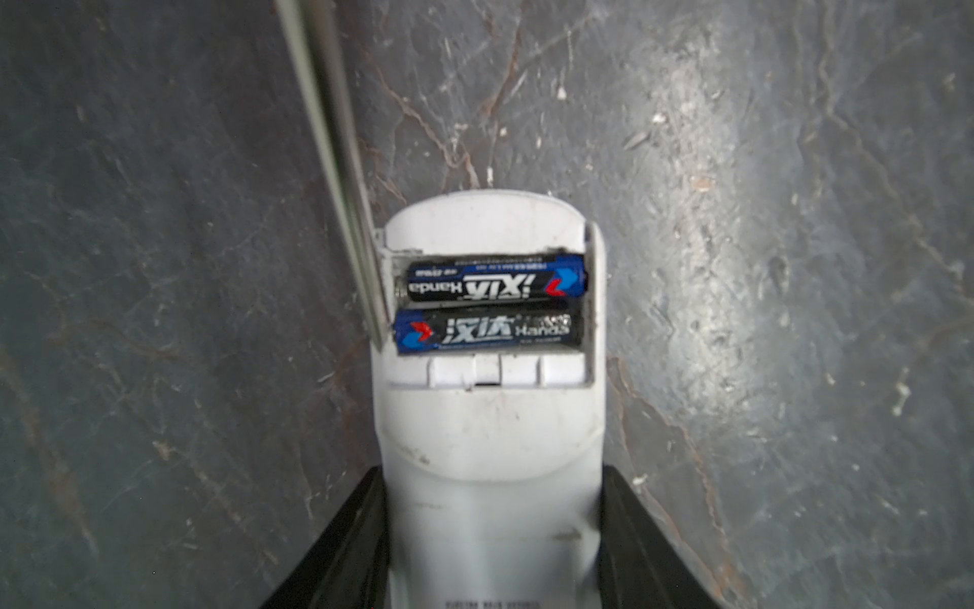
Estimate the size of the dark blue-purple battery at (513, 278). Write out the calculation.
True span ≈ 4.2 cm
Edges: (402, 285), (585, 275)
Span in pixels = √((585 − 402)² + (285 − 275)²) = 183 px
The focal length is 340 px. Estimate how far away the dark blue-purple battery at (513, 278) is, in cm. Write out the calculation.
Depth = focal length × true span / span in pixels = 340 × 4.2 / 183 = 7.8 cm
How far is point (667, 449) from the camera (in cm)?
9.6
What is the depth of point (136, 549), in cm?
11.3
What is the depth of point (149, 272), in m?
0.102
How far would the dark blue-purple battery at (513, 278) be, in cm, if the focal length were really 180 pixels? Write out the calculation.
Depth = focal length × true span / span in pixels = 180 × 4.2 / 183 = 4.1 cm
